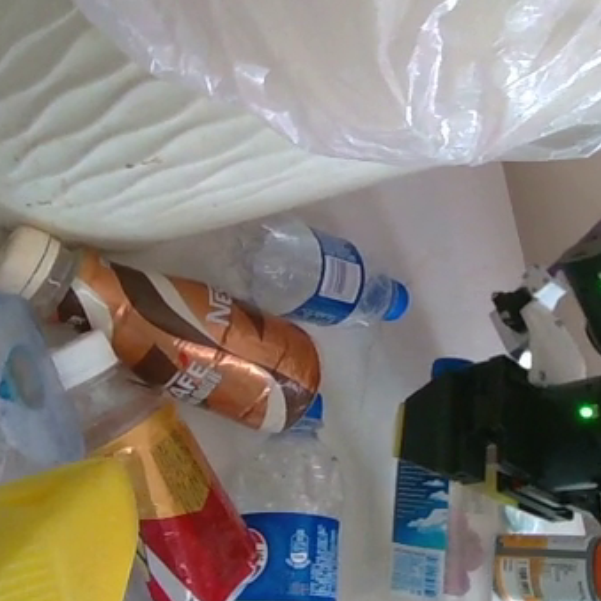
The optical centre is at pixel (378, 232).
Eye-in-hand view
Please provide the x, y, z coordinates, in cm, of the blue label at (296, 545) in a frame centered at the closed fingertips of the gripper and aligned with the camera (x right, y down, z forward).
Answer: (-4.2, 12.0, 25.2)
